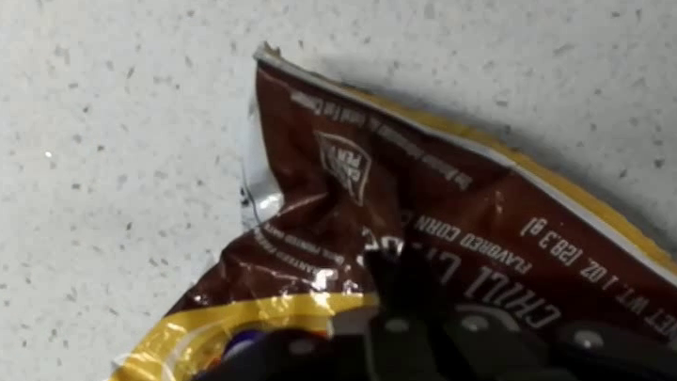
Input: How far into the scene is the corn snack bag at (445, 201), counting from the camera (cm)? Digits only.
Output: 16.3
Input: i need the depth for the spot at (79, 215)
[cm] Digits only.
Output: 20.9
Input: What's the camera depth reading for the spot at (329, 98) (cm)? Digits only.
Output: 16.8
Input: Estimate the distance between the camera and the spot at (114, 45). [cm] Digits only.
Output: 19.1
